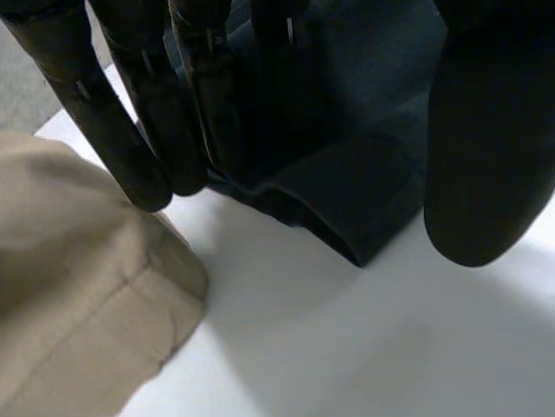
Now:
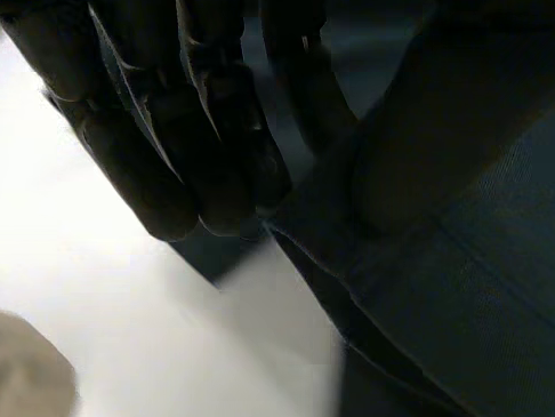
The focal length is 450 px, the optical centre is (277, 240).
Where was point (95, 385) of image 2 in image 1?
[231, 302]
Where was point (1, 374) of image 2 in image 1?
[111, 231]
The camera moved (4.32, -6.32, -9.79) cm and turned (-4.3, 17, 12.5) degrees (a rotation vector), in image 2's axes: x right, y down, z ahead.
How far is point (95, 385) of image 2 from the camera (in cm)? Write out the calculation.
Same point in image 1: (231, 302)
Lens distortion: small
Corrected for the turn = (231, 302) rotated by (4.3, -17, -12.5) degrees = (102, 295)
Parallax in y = 295 - 385 = -90 px
Pixels from centre = 295 - 240 = 55 px
Depth = (focal length * move down - pixels from centre * move ahead) / parallax = (450 * (-6.32) - 55 * (-9.79)) / (-90) = (-2844 - (-538.45)) / (-90) = -2305.55 / (-90) = 25.6 cm
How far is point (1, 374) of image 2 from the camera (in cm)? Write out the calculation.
Same point in image 1: (111, 231)
Lens distortion: small
Corrected for the turn = (111, 231) rotated by (4.3, -17, -12.5) degrees = (-66, 252)
Parallax in y = 252 - 374 = -122 px
Pixels from centre = 252 - 240 = 12 px
Depth = (focal length * move down - pixels from centre * move ahead) / parallax = (450 * (-6.32) - 12 * (-9.79)) / (-122) = (-2844 - (-117.48)) / (-122) = -2726.52 / (-122) = 22.3 cm
